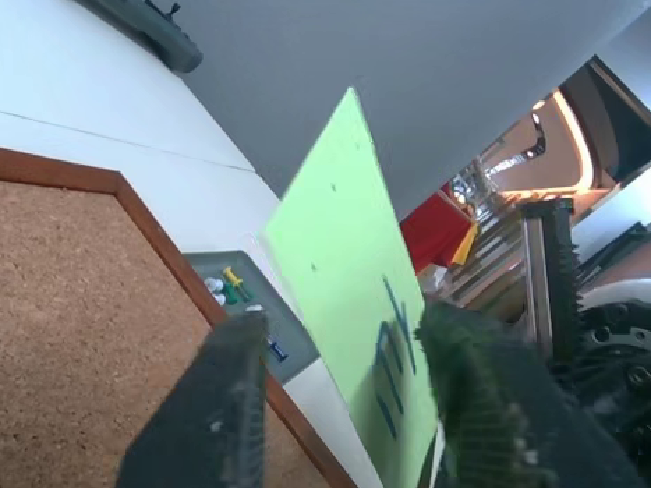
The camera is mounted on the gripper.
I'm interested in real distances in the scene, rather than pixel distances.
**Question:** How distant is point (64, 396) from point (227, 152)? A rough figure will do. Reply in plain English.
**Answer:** Just about 46 cm.

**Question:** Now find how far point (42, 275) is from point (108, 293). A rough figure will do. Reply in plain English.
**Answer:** About 3 cm.

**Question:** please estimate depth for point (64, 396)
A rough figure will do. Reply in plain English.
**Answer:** 16 cm or so.

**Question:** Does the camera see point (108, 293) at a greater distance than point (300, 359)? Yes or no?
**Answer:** no

